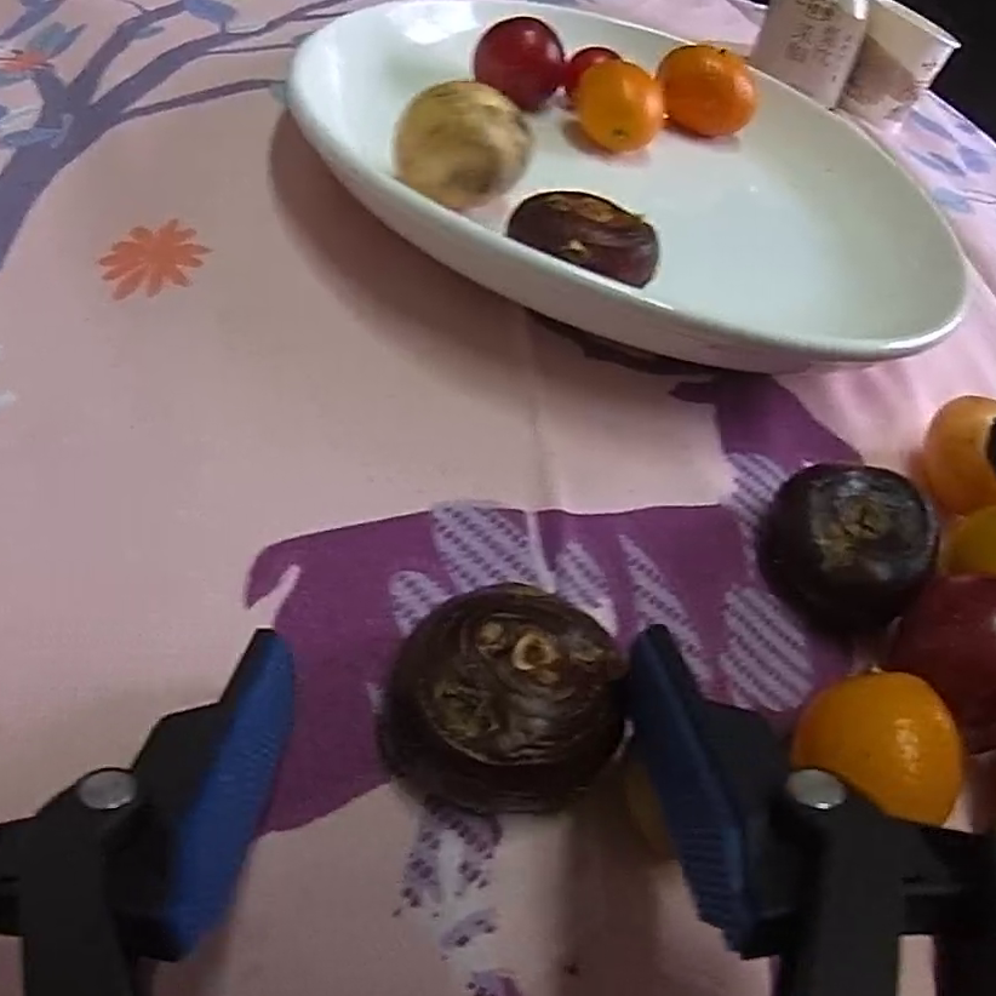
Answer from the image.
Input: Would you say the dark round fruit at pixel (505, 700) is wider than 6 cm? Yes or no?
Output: no
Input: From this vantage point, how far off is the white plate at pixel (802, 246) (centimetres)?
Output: 25.8
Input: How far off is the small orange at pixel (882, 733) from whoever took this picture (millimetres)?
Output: 108
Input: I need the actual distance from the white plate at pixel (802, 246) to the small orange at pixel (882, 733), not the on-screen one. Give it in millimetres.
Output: 208
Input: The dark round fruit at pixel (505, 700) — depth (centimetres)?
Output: 11.3
